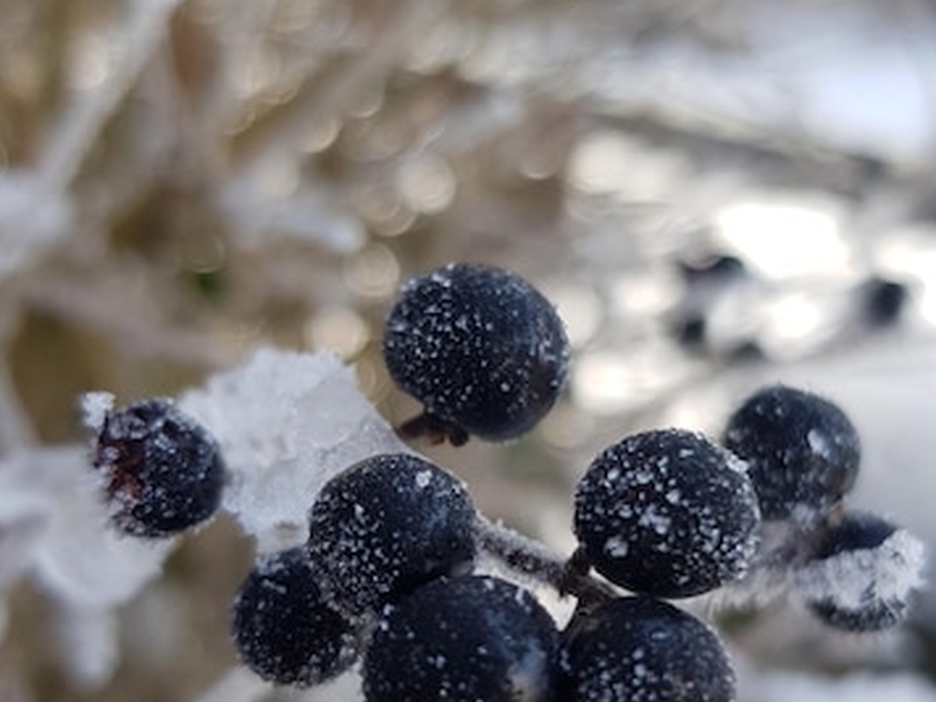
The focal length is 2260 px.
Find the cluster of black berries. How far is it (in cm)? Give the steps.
Location: (482, 619)
Opposite edges: (111, 508), (900, 603)
Apparent size = sqrt((900 - 111)^2 + (603 - 508)^2) = 795 px
Actual size: about 3.0 cm
Depth = focal length * actual size / apparent size = 2260 * 3.0 / 795 = 8.5 cm
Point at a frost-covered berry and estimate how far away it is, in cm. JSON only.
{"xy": [466, 677], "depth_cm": 8.1}
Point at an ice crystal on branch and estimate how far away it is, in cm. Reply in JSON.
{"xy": [285, 435], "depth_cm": 9.5}
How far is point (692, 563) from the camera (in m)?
0.08
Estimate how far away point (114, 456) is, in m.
0.09
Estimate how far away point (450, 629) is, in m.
0.08
